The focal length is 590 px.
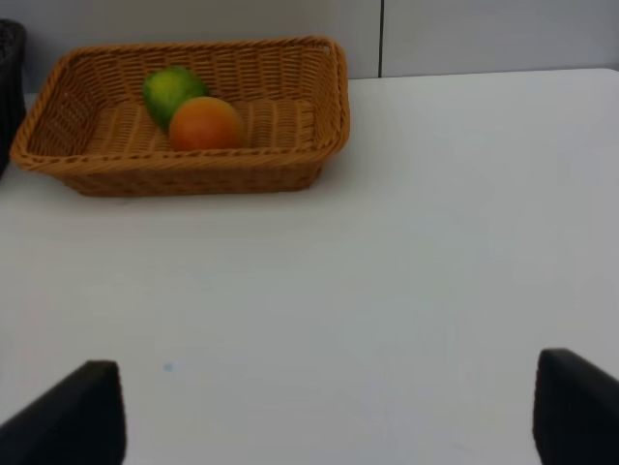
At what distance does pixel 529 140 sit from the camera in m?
0.584

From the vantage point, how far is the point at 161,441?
0.393 meters

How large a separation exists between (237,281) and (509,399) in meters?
0.222

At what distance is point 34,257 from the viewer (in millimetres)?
510

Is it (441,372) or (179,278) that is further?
(179,278)

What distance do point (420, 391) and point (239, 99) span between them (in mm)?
381

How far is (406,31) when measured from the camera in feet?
2.078

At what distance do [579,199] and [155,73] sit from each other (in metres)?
0.411

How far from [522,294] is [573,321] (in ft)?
0.129

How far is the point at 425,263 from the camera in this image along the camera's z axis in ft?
1.594

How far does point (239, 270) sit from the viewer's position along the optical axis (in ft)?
1.605

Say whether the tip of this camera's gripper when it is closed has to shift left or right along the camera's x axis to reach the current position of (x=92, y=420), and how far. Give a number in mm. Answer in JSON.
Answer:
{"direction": "left", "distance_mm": 41}

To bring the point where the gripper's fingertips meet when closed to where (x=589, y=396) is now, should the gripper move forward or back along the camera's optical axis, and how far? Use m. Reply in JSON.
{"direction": "back", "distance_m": 0.023}

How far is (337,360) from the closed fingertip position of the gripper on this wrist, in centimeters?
31.4

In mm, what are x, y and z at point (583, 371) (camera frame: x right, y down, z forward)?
(48, 24, 104)

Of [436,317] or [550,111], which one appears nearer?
[436,317]

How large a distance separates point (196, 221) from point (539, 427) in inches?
17.40

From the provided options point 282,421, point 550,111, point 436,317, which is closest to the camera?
point 282,421

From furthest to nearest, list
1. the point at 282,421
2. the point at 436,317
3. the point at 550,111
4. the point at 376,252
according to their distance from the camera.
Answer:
the point at 550,111 → the point at 376,252 → the point at 436,317 → the point at 282,421

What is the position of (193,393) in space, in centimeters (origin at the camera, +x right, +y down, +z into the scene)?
(-8.3, 11.2, 41.5)

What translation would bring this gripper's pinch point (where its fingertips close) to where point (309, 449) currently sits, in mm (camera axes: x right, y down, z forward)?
(-4, 110, 265)

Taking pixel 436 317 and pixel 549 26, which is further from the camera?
pixel 549 26

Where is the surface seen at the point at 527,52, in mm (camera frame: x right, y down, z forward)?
(236, -198, 652)

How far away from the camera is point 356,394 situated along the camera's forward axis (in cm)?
40.9

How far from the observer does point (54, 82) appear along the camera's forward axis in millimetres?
582

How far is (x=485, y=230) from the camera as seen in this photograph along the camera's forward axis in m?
0.507

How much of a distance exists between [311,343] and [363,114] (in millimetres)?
286
